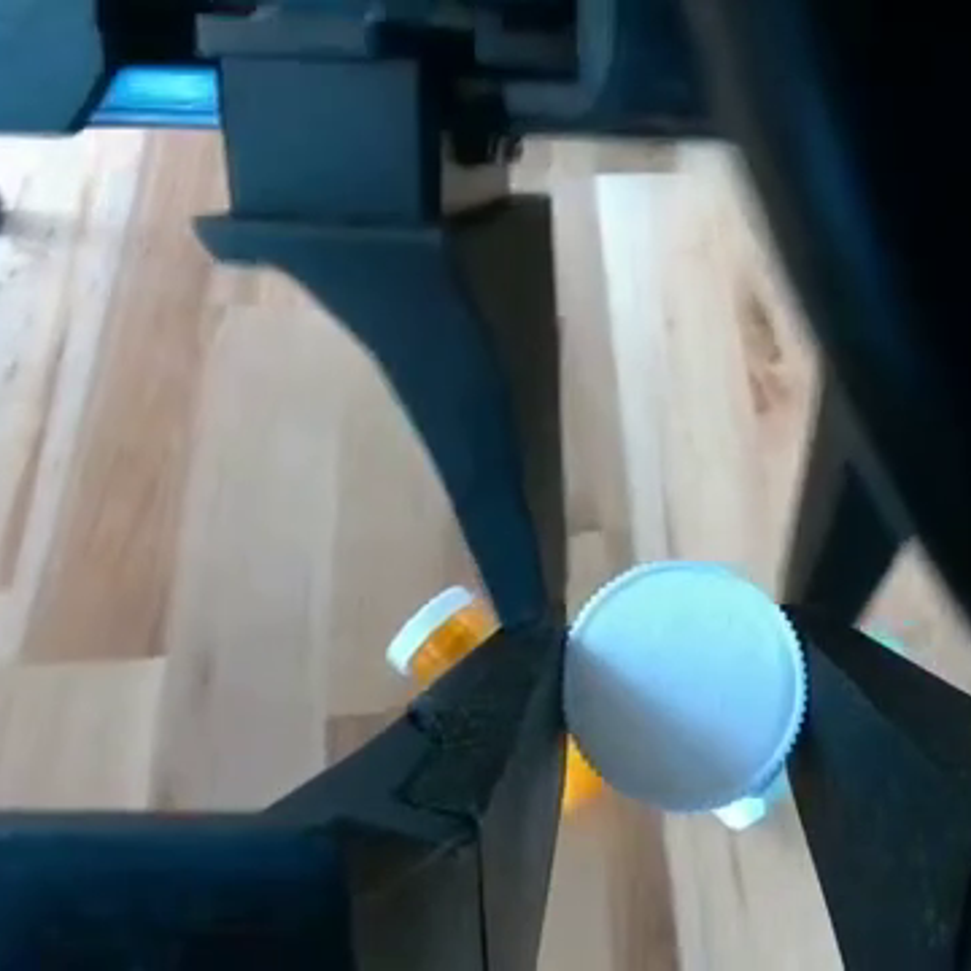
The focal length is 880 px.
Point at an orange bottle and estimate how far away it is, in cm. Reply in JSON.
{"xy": [449, 629], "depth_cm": 22.4}
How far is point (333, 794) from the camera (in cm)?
6.0
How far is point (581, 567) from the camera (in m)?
0.260
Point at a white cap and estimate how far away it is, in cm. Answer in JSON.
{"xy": [683, 651], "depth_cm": 8.9}
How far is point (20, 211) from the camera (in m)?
0.302
